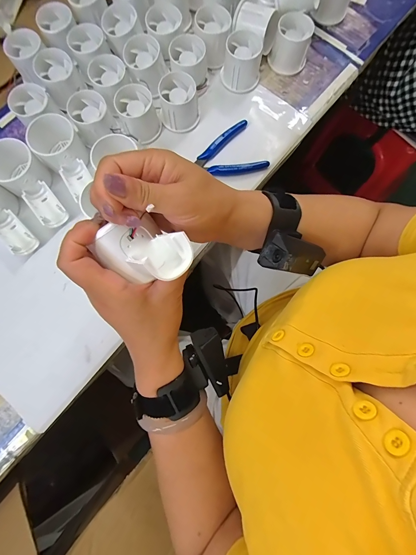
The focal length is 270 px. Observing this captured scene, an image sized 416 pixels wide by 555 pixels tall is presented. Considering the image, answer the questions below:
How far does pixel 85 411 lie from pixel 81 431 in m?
0.050

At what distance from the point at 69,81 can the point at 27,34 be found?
93mm

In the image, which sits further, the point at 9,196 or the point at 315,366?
the point at 9,196

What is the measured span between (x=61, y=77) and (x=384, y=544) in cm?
55.6

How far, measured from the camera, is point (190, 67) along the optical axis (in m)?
0.372

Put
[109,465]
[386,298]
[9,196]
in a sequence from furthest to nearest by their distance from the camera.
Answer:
[109,465] > [9,196] > [386,298]

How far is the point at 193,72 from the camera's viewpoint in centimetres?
38.2

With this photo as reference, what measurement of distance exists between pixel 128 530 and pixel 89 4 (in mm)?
710

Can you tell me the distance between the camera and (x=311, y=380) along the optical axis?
8.00 inches

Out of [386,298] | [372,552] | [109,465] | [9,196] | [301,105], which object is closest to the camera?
[372,552]

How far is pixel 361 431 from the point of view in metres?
0.159

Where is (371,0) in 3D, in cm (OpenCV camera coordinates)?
(26.7, -45.3, 44.6)

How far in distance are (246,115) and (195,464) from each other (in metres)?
0.452

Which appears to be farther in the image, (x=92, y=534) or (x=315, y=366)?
(x=92, y=534)

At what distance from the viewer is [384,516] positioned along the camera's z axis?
5.13 inches

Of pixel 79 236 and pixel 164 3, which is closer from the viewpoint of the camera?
pixel 79 236

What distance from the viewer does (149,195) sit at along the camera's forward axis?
0.190 m

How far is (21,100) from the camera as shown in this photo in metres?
0.367

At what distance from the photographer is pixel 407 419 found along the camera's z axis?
0.150m

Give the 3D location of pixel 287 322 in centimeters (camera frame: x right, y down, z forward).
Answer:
(7.3, 4.1, 24.8)

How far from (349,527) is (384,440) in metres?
0.047

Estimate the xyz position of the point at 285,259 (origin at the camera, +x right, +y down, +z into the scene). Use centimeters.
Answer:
(6.5, -1.5, 22.7)

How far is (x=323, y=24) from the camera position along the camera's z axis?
0.434 m
